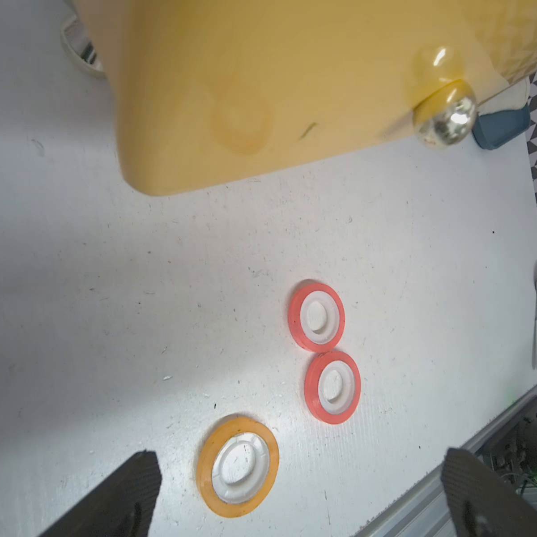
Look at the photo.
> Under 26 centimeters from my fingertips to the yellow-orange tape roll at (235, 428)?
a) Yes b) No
a
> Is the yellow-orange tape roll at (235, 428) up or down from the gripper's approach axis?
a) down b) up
a
